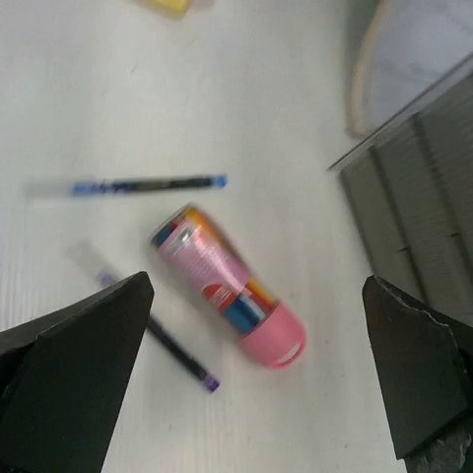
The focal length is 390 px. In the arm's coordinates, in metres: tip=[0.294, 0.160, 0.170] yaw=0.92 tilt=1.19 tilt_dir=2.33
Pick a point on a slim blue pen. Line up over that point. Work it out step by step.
Slim blue pen: at (143, 184)
Going straight down, the gripper lands at: (186, 315)
Offset right in the image ≈ -0.041 m
Offset up in the image ≈ 0.096 m
Image right, in the arm's axes = (cos(yaw), sin(yaw)) = (cos(0.92), sin(0.92)) = (0.606, 0.796)
Image up, in the arm's axes = (-sin(yaw), cos(yaw)) = (-0.796, 0.606)
Move = offset right × image right + offset up × image up = -0.041 × (0.606, 0.796) + 0.096 × (-0.796, 0.606) = (-0.101, 0.026) m
Goal = tip + move = (0.294, 0.160) + (-0.101, 0.026) = (0.193, 0.186) m
Distance to move = √((-0.101)² + 0.026²) = 0.104 m
Already lined up (within 0.02 m)? 0.104 ≥ 0.02, so no
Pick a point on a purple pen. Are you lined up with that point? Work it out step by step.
Purple pen: at (155, 330)
Going straight down, the gripper lands at: (186, 315)
Offset right in the image ≈ -0.022 m
Offset up in the image ≈ -0.011 m
Image right, in the arm's axes = (cos(yaw), sin(yaw)) = (cos(0.92), sin(0.92)) = (0.606, 0.796)
Image up, in the arm's axes = (-sin(yaw), cos(yaw)) = (-0.796, 0.606)
Move = offset right × image right + offset up × image up = -0.022 × (0.606, 0.796) + (-0.011) × (-0.796, 0.606) = (-0.005, -0.024) m
Goal = tip + move = (0.294, 0.160) + (-0.005, -0.024) = (0.289, 0.136) m
Distance to move = √((-0.005)² + (-0.024)²) = 0.025 m
Lined up (within 0.02 m)? 0.025 ≥ 0.02, so no
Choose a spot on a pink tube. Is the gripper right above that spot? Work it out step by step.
Pink tube: at (229, 296)
Going straight down, the gripper lands at: (186, 315)
Offset right in the image ≈ 0.021 m
Offset up in the image ≈ 0.011 m
Image right, in the arm's axes = (cos(yaw), sin(yaw)) = (cos(0.92), sin(0.92)) = (0.606, 0.796)
Image up, in the arm's axes = (-sin(yaw), cos(yaw)) = (-0.796, 0.606)
Move = offset right × image right + offset up × image up = 0.021 × (0.606, 0.796) + 0.011 × (-0.796, 0.606) = (0.004, 0.023) m
Goal = tip + move = (0.294, 0.160) + (0.004, 0.023) = (0.298, 0.183) m
Distance to move = √(0.004² + 0.023²) = 0.023 m
Lined up (within 0.02 m)? 0.023 ≥ 0.02, so no
